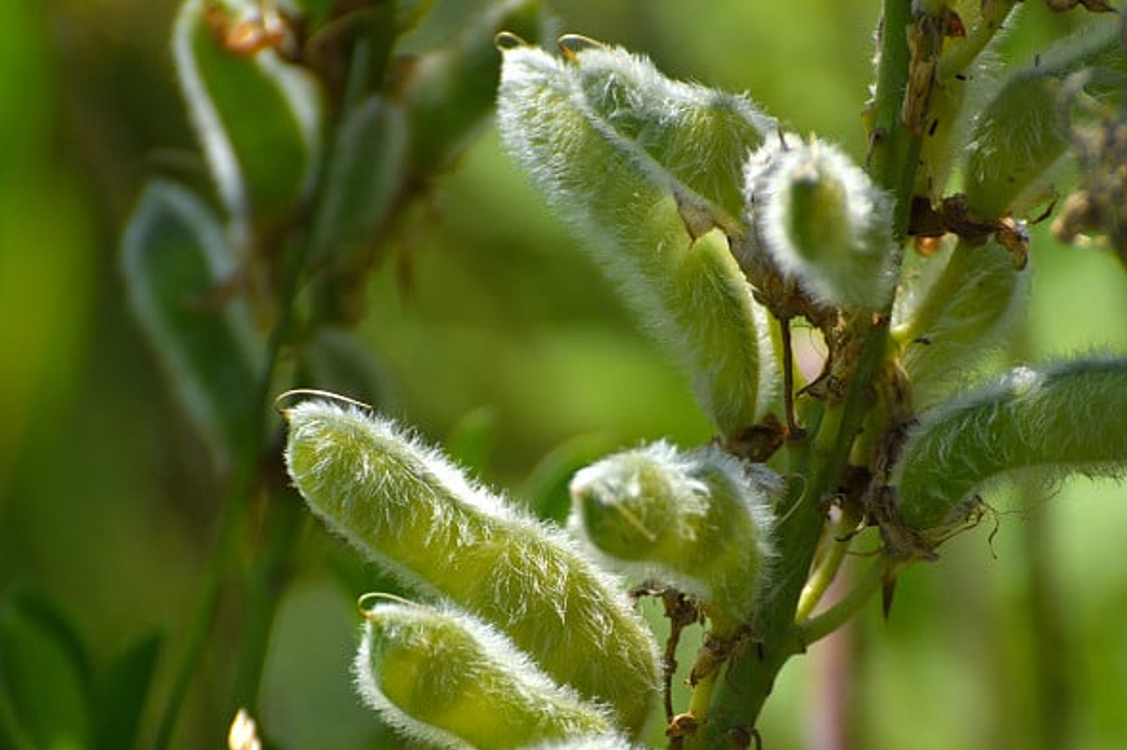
the lupine seed pod @ [651, 203] long side	4 cm
camera depth of the lupine seed pod @ [651, 203]	30 cm
